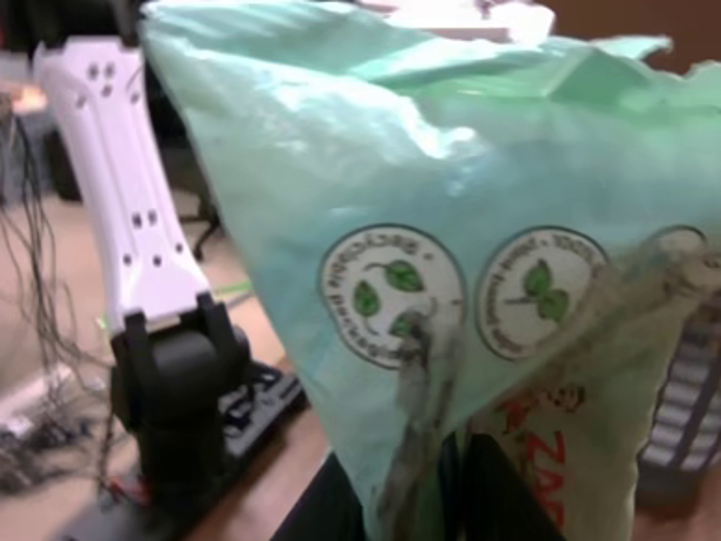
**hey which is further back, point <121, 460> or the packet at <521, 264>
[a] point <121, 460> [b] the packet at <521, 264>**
[a] point <121, 460>

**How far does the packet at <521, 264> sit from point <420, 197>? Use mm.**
13mm

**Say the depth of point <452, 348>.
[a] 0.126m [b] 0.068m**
[b] 0.068m

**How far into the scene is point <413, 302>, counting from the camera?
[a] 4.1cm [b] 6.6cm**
[b] 6.6cm

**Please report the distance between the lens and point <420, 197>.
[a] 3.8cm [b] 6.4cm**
[b] 6.4cm

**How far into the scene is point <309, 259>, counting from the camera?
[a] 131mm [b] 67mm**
[b] 67mm

